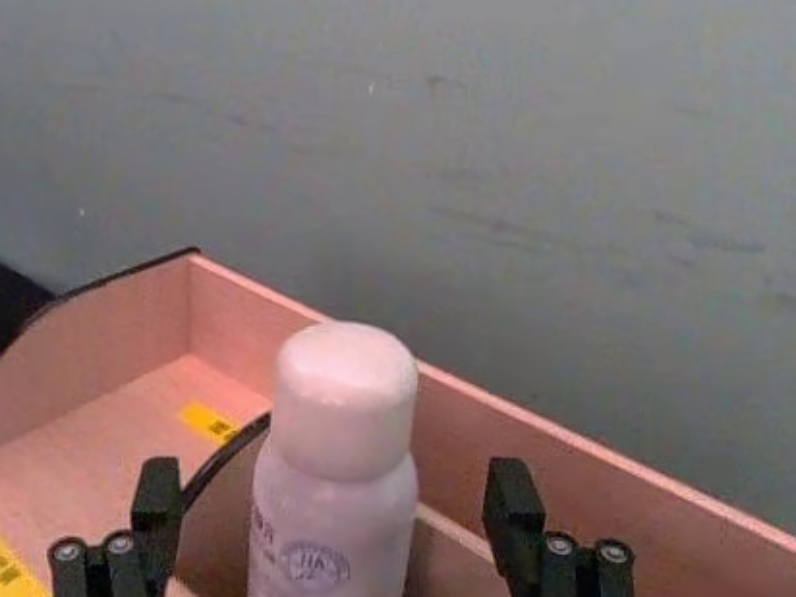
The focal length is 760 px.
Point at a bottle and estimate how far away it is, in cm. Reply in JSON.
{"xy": [335, 485], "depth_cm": 18.2}
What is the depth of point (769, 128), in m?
0.27
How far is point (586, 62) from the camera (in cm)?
30.1
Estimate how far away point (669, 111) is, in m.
0.29
